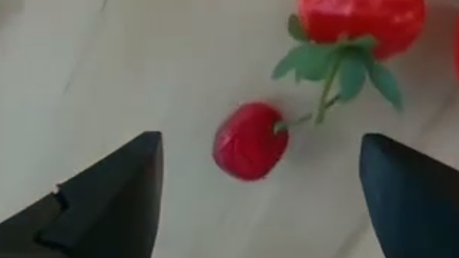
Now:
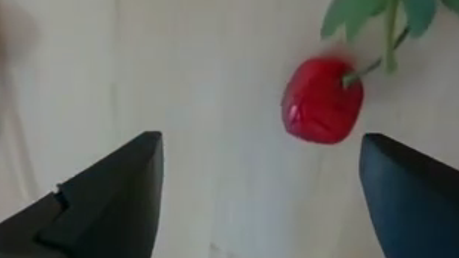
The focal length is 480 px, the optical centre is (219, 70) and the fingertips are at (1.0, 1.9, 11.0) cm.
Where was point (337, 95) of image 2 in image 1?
[267, 138]
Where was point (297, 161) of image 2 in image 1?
[215, 192]
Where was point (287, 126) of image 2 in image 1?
[216, 156]
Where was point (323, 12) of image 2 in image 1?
[278, 59]
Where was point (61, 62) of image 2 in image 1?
[32, 38]
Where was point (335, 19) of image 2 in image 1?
[287, 65]
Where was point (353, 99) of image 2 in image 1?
[278, 145]
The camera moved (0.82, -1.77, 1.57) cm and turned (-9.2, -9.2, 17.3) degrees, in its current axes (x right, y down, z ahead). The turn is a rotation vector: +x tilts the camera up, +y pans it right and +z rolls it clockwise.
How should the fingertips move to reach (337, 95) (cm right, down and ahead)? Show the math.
Match in image 1: (267, 138)
Lens distortion: small
With the camera's turn undone = (267, 138) rotated by (9.2, 9.2, -17.3) degrees = (352, 33)
Parallax in y = 33 - 95 = -62 px
Pixels from centre = 33 - 70 = -37 px
Depth = (focal length × move down - pixels from centre × move ahead) / parallax = (480 × (-1.77) - (-37) × 1.57) / (-62) = (-849.6 - (-58.09)) / (-62) = -791.51 / (-62) = 12.8 cm
Right of the camera = (x - centre x) × depth / focal length = (337 - 219) × 12.8 / 480 = 3.1 cm
Down from the camera = (y - centre y) × depth / focal length = (95 - 70) × 12.8 / 480 = 0.7 cm
Offset = (right, down, depth) - fingertips = (3.1, 0.7, 12.8) - (1.0, 1.9, 11.0) = (2.1, -1.2, 1.8) cm
Is that point where the fingertips would close? no
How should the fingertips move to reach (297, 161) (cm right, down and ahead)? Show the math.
Match in image 1: (215, 192)
Lens distortion: small
With the camera's turn undone = (215, 192) rotated by (9.2, 9.2, -17.3) degrees = (316, 99)
Parallax in y = 99 - 161 = -62 px
Pixels from centre = 99 - 70 = 29 px
Depth = (focal length × move down - pixels from centre × move ahead) / parallax = (480 × (-1.77) - 29 × 1.57) / (-62) = (-849.6 - 45.53) / (-62) = -895.13 / (-62) = 14.4 cm
Right of the camera = (x - centre x) × depth / focal length = (297 - 219) × 14.4 / 480 = 2.3 cm
Down from the camera = (y - centre y) × depth / focal length = (161 - 70) × 14.4 / 480 = 2.7 cm
Offset = (right, down, depth) - fingertips = (2.3, 2.7, 14.4) - (1.0, 1.9, 11.0) = (1.3, 0.8, 3.4) cm
Is that point where the fingertips would close? no
